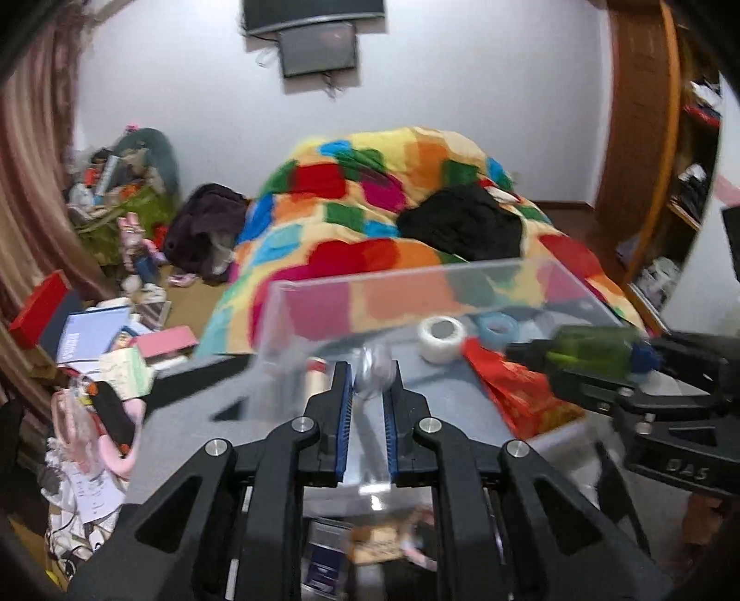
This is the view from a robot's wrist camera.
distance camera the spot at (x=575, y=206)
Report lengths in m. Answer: 1.871 meters
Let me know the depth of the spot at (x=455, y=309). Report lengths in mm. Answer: 249 millimeters
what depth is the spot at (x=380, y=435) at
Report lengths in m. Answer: 0.184 meters
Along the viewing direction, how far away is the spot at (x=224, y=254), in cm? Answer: 78.2 centimeters
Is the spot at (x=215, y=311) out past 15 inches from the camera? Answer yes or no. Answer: yes
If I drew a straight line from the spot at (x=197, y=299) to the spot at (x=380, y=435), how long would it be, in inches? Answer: 29.8 inches
